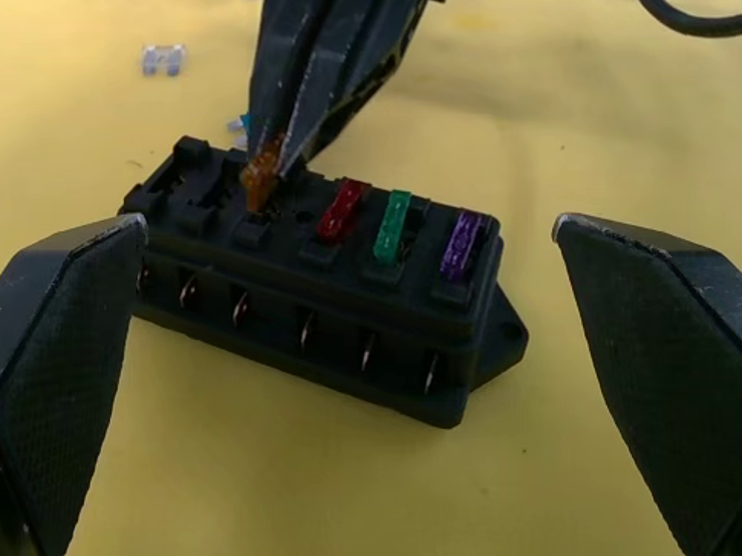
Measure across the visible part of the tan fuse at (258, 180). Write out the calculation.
Physical size: about 1.6 cm
Opposite edges: (254, 212), (263, 144)
Apparent size = sqrt((263 - 254)^2 + (212 - 144)^2) = 69 px
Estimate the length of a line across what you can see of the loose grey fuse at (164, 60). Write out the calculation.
Physical size: about 1.8 cm
Opposite edges: (141, 60), (184, 60)
Apparent size = 184 - 141 = 43 px
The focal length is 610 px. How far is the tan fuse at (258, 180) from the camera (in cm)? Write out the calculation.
Depth = focal length * physical size / apparent size = 610 * 1.6 / 69 = 14.1 cm
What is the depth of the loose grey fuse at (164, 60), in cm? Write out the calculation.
Depth = focal length * physical size / apparent size = 610 * 1.8 / 43 = 25.5 cm
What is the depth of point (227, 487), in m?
0.126
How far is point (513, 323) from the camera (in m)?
0.144
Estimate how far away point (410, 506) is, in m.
0.122
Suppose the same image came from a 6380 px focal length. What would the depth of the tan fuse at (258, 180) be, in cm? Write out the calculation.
Depth = focal length * physical size / apparent size = 6380 * 1.6 / 69 = 147.9 cm
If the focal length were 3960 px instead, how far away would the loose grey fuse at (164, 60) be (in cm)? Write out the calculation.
Depth = focal length * physical size / apparent size = 3960 * 1.8 / 43 = 165.8 cm
